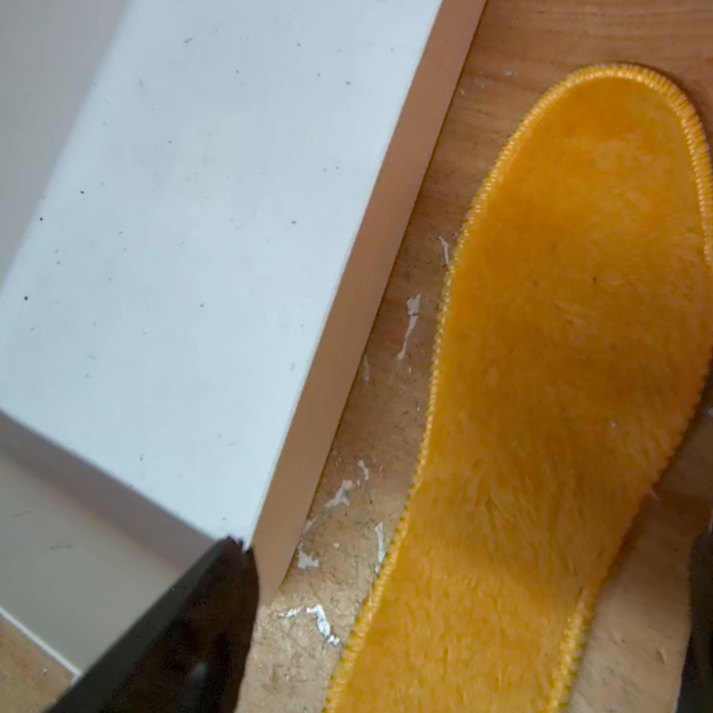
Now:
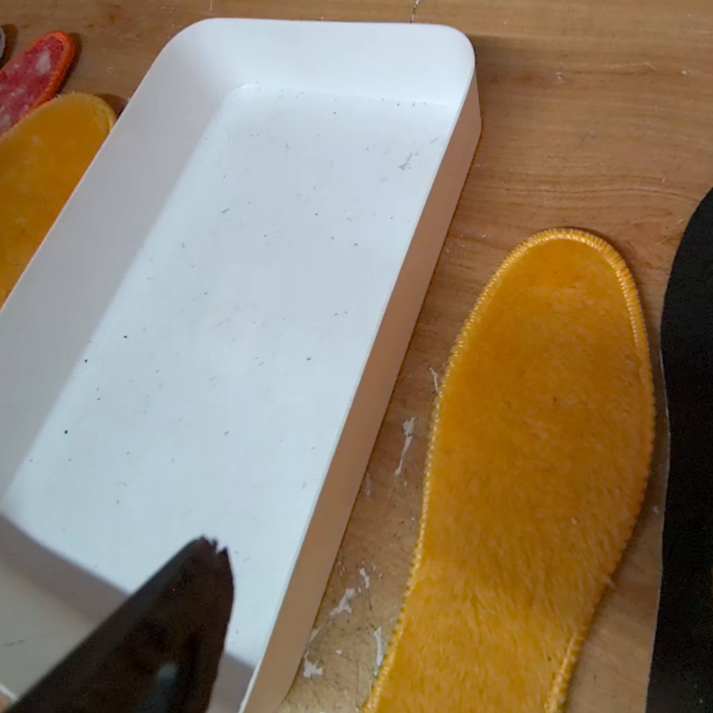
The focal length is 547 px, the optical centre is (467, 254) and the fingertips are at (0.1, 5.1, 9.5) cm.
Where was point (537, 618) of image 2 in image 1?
[563, 529]
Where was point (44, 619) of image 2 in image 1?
[19, 496]
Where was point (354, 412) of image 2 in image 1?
[346, 287]
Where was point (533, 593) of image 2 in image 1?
[560, 502]
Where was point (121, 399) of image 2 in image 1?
[83, 263]
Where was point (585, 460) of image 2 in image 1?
[630, 353]
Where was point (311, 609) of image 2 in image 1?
[304, 499]
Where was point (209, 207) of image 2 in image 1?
[169, 35]
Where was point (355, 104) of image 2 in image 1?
out of view
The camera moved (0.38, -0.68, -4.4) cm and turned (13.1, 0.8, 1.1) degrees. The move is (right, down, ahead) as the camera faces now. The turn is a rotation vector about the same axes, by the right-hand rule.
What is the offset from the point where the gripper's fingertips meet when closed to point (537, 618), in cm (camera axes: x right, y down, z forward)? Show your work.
In image 1: (563, 529)
Lens distortion: small
Without the rotation = (563, 529) rotated by (-13.1, -0.8, -1.1) degrees = (577, 706)
Disparity in y = 706 − 618 = 88 px
Pixels from centre = 706 − 254 = 452 px
Depth = (focal length × move down − pixels from centre × move ahead) ÷ disparity = (547 × (-0.68) − 452 × (-4.4)) ÷ 88 = (-371.96 − (-1988.8)) ÷ 88 = 1616.84 ÷ 88 = 18.4 cm
Right of the camera ≈ 2.4 cm
Down from the camera ≈ 11.4 cm
From the fingertips = (right, down, depth) − fingertips = (2.4, 11.4, 18.4) − (0.1, 5.1, 9.5) = (2.3, 6.3, 8.9) cm
Would closing now pinch that exact spot? no
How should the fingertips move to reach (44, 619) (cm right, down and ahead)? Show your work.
In image 1: (19, 496)
Lens distortion: small
Without the rotation = (19, 496) rotated by (-13.1, -0.8, -1.1) degrees = (-55, 681)
Disparity in x = -55 − 44 = -99 px
Pixels from centre = -55 − 467 = -522 px
Depth = (focal length × move right − pixels from centre × move ahead) ÷ disparity = (547 × 0.38 − (-522) × (-4.4)) ÷ (-99) = (207.86 − 2296.8) ÷ (-99) = -2088.94 ÷ (-99) = 21.1 cm
Right of the camera ≈ -16.4 cm
Down from the camera ≈ 13.2 cm
From the fingertips = (right, down, depth) − fingertips = (-16.4, 13.2, 21.1) − (0.1, 5.1, 9.5) = (-16.5, 8.1, 11.6) cm
Would closing now pinch that exact spot? no
